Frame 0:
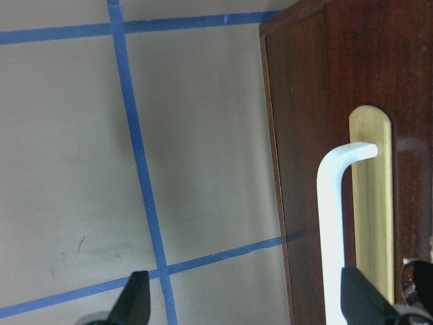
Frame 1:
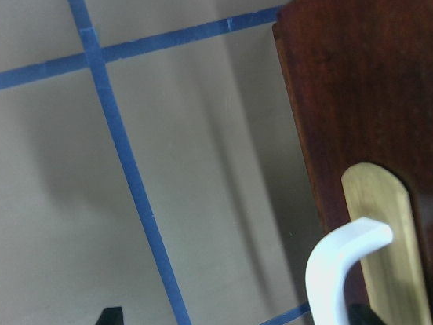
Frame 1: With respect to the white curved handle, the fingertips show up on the left side of the frame.
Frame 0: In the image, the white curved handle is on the right.
